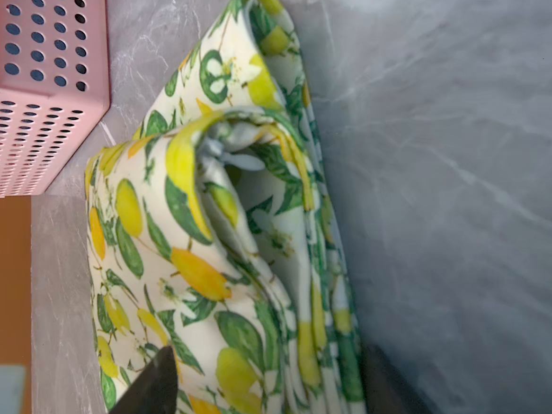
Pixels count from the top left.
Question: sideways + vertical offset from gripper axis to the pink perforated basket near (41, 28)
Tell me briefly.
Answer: Jog 17.1 centimetres to the left and 7.5 centimetres up.

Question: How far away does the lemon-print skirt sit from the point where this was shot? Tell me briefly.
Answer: About 8.7 centimetres from the camera.

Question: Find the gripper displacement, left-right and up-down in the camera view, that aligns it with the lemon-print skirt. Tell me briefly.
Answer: You'd go 1.4 centimetres to the left and 3.1 centimetres up.

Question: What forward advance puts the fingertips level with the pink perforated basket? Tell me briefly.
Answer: Roughly 20.8 centimetres ahead of the tips.

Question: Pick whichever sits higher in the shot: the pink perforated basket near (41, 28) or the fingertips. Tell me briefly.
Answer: In the shot, the pink perforated basket near (41, 28) appears higher than the fingertips.

